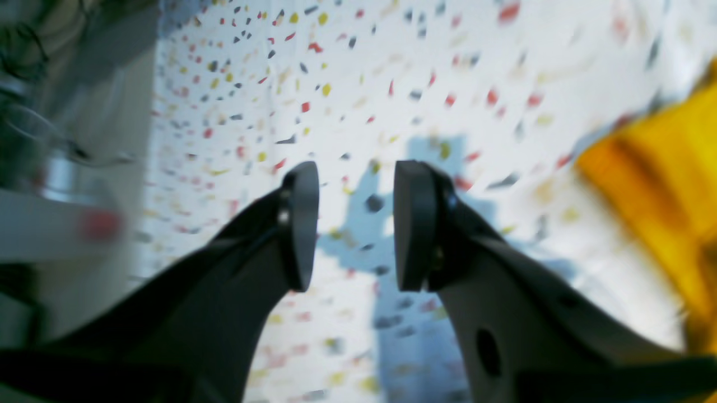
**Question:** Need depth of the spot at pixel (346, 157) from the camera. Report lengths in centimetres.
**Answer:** About 25.4 cm

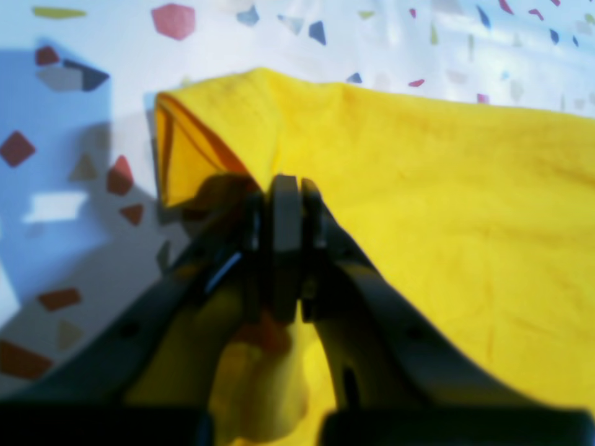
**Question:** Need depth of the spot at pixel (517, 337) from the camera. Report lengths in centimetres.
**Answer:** About 15.3 cm

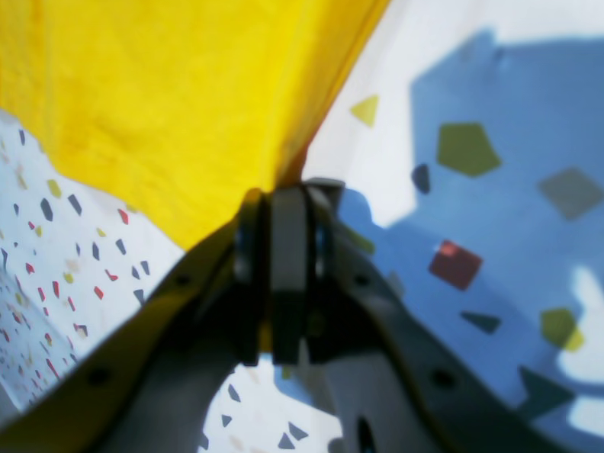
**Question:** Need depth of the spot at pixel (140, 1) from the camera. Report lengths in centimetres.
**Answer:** About 12.6 cm

